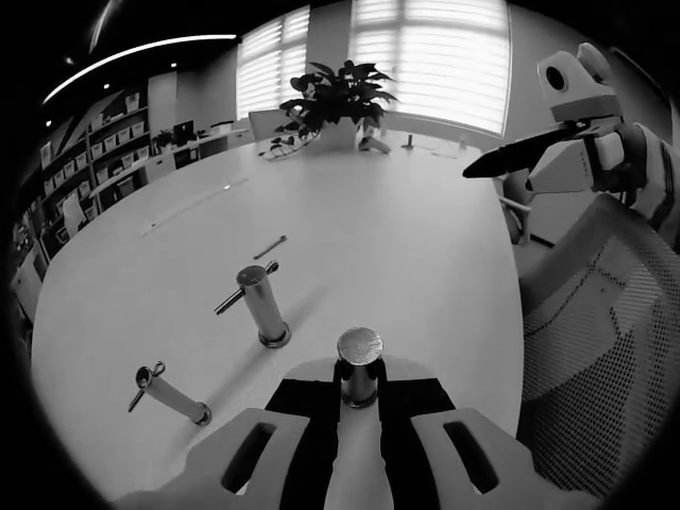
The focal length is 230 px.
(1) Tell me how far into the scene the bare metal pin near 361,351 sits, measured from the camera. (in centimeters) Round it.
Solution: 9
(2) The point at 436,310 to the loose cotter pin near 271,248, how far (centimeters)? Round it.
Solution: 19
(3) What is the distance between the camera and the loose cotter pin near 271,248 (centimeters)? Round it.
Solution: 26
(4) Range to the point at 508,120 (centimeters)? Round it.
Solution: 150
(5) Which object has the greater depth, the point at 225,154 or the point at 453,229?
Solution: point at 225,154
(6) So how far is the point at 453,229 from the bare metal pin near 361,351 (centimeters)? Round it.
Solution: 28
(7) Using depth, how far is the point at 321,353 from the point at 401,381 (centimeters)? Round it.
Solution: 9
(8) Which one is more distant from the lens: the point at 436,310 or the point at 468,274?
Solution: point at 468,274
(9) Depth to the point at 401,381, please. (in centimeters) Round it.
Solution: 8
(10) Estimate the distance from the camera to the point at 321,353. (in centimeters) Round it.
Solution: 16
